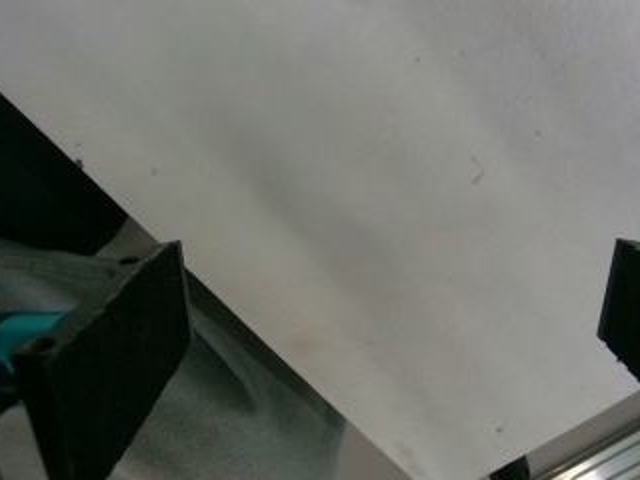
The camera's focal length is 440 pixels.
the spot at (405, 181) observed depth ... 0.14 metres.
the spot at (369, 83) observed depth ... 0.13 metres.
the spot at (385, 345) observed depth ... 0.16 metres.
the spot at (497, 297) observed depth ... 0.15 metres.
the spot at (155, 51) observed depth ... 0.14 metres.
the spot at (467, 393) observed depth ... 0.16 metres.
the spot at (571, 329) observed depth ... 0.15 metres.
